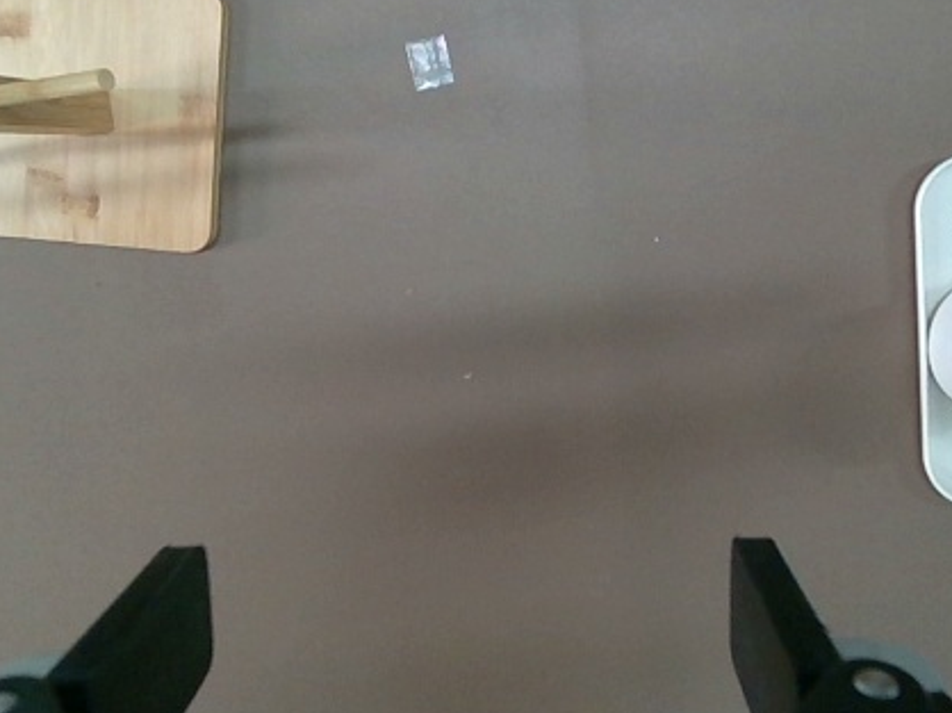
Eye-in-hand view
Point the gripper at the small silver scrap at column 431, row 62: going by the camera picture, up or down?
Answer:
up
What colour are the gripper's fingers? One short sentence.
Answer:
The gripper's fingers are black.
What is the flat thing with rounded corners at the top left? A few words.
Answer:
A light wooden board
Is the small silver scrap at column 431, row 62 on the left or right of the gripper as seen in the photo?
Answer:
left
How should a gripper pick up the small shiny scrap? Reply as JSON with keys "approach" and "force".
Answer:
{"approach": "from above, closing the fingertips on opposite edges close to the surface", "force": "light"}
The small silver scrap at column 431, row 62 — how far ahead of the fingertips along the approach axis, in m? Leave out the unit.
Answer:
0.384
